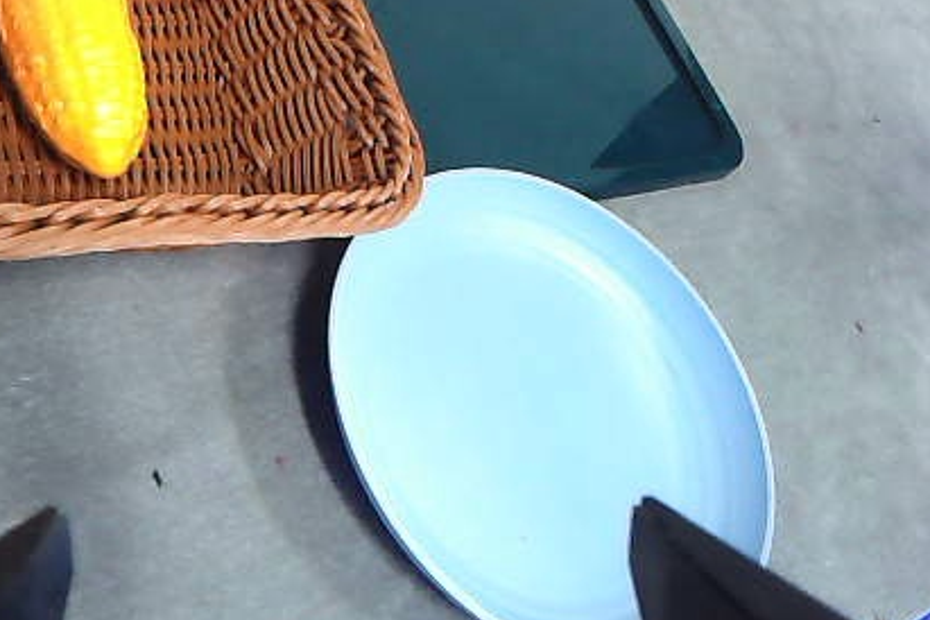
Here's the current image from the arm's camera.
**Question:** By how much, and which way, is the plate at pixel column 535, row 374 off to the side of the gripper? Use cm.
**Answer:** right 7.3

**Question:** So if I just push forward from here, do I pass within 4 cm of the brown wicker basket at pixel column 283, row 136? Reply YES or NO.
**Answer:** YES

